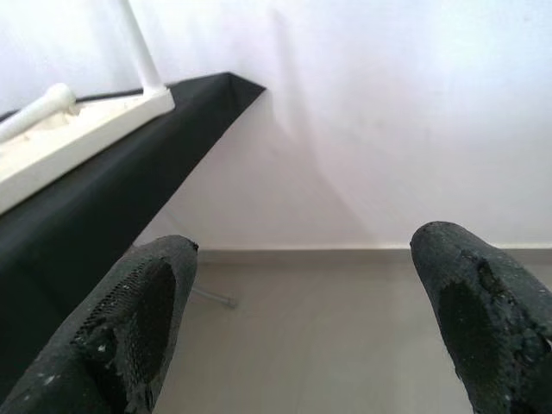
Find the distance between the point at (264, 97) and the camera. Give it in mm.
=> 937 mm
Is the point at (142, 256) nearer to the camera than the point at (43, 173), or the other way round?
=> the point at (142, 256)
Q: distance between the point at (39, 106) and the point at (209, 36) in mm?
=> 421 mm
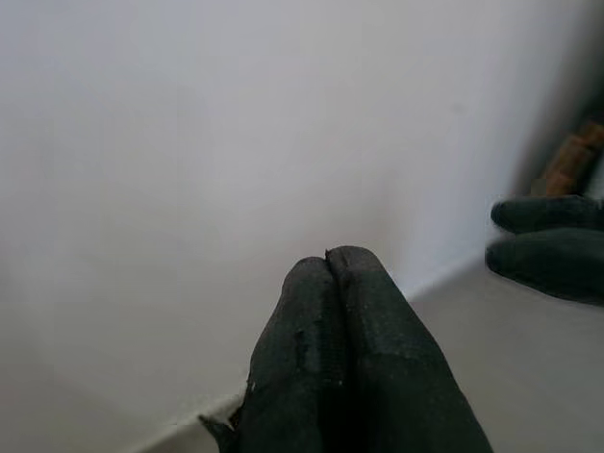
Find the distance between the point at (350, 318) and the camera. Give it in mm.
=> 70 mm
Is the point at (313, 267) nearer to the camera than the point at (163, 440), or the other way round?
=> the point at (313, 267)
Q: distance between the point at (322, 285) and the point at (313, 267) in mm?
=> 9 mm
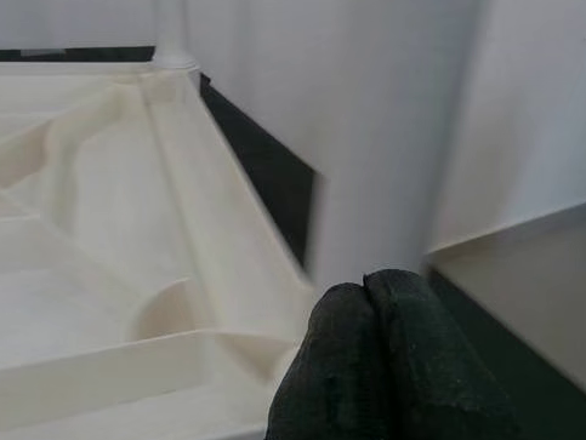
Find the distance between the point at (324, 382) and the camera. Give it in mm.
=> 63 mm
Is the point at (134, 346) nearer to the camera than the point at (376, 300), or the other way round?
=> the point at (376, 300)
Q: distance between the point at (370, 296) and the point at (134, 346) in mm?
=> 102 mm
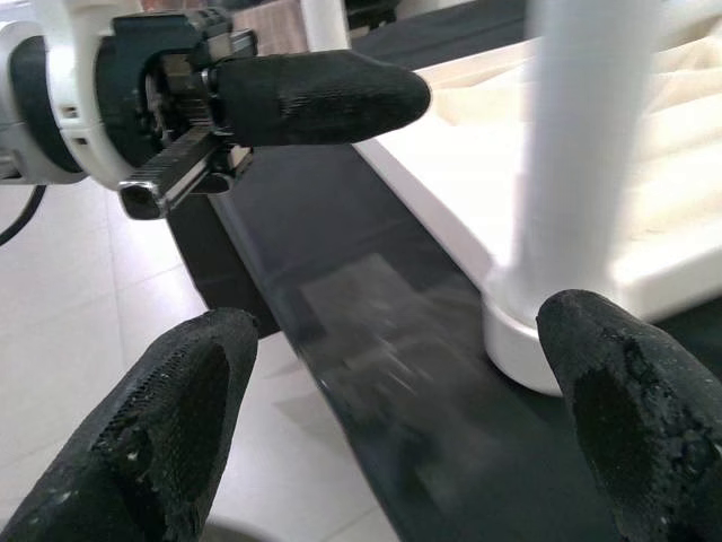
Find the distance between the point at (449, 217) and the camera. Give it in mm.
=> 257 mm
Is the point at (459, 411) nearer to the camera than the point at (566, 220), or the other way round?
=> the point at (566, 220)
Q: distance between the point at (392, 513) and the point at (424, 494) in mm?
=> 13 mm
